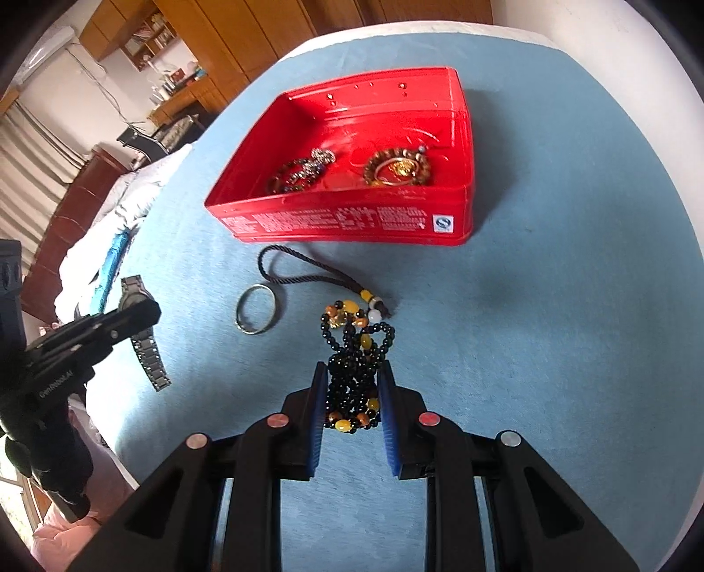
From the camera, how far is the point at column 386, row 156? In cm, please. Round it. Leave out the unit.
26
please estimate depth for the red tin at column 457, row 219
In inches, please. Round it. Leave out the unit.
7
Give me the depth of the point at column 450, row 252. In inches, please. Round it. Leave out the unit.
8
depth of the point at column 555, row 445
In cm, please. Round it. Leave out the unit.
13
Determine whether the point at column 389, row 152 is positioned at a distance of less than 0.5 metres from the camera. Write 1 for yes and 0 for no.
1
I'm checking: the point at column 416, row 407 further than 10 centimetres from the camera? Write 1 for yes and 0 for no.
0
